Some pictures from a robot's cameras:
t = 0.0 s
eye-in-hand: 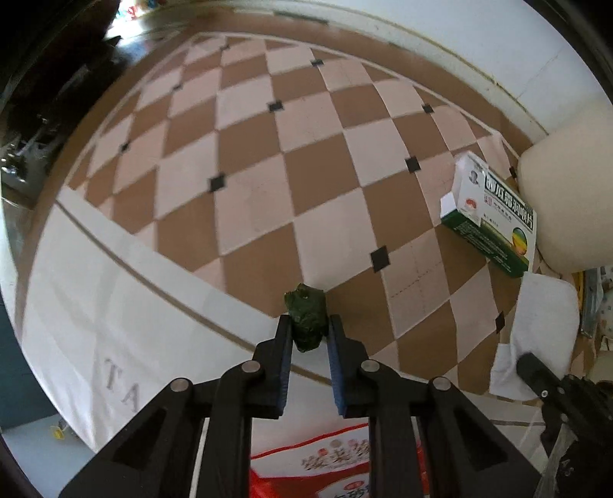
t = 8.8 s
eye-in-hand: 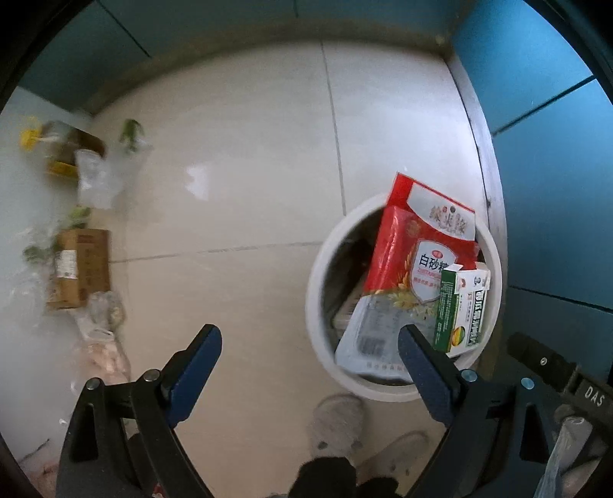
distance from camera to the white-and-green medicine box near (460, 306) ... 7.7 inches
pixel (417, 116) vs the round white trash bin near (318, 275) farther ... pixel (417, 116)
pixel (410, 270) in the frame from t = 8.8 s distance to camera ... 8.5 inches
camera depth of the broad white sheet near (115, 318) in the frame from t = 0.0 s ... 5.1 inches
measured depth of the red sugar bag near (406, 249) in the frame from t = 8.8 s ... 8.4 inches
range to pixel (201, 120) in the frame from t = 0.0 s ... 6.3 inches
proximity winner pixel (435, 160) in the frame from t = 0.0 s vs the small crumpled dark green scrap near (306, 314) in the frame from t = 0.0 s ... the small crumpled dark green scrap near (306, 314) in the frame from t = 0.0 s
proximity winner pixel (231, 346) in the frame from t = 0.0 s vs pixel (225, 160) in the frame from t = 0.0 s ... pixel (231, 346) in the frame from t = 0.0 s
